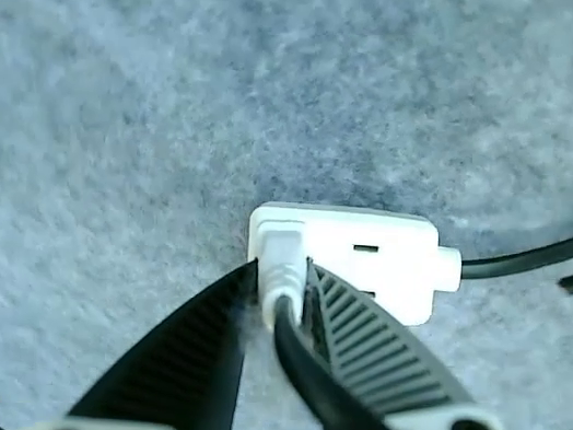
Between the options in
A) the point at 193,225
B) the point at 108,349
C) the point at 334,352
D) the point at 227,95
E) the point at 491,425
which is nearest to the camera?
the point at 491,425

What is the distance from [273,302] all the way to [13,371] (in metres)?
0.164

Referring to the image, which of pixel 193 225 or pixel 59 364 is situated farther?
pixel 59 364

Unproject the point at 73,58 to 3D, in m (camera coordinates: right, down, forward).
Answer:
(-0.056, -0.041, 0.131)

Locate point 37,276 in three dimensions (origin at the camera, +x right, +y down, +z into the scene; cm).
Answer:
(-9.0, 2.2, 18.1)

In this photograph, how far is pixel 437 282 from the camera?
0.126 meters

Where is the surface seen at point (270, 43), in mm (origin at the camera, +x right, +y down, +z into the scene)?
(-4, -39, 113)

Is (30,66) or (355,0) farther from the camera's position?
(30,66)

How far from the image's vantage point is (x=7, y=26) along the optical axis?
0.132 metres

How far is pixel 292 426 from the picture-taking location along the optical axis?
6.95 inches

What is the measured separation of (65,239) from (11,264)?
0.032m

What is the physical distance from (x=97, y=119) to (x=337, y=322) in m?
0.087

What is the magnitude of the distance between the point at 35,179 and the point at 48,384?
10.2cm

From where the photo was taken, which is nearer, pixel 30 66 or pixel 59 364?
pixel 30 66

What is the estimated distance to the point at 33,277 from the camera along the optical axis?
182 mm

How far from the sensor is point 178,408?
8.4 cm

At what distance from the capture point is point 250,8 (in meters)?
0.111

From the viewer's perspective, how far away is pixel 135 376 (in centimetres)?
9.0

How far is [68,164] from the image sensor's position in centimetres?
15.0

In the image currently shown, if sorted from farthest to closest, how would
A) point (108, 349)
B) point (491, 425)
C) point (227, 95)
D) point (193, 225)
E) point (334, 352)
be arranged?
point (108, 349), point (193, 225), point (227, 95), point (334, 352), point (491, 425)

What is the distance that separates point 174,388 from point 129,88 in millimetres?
79

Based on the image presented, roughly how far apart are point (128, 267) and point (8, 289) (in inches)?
2.39

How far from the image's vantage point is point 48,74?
0.446 feet
